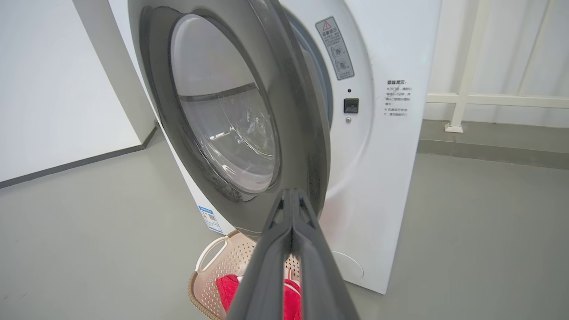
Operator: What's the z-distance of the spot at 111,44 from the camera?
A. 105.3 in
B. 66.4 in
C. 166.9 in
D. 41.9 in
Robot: B
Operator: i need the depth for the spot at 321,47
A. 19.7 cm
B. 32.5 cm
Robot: B
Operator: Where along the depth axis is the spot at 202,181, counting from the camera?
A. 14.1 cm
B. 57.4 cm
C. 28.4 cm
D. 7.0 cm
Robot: B
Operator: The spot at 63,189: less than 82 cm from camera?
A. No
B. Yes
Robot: A
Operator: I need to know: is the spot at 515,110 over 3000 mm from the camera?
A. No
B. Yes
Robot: A
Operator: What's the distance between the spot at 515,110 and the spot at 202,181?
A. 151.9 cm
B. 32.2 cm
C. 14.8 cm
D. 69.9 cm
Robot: A
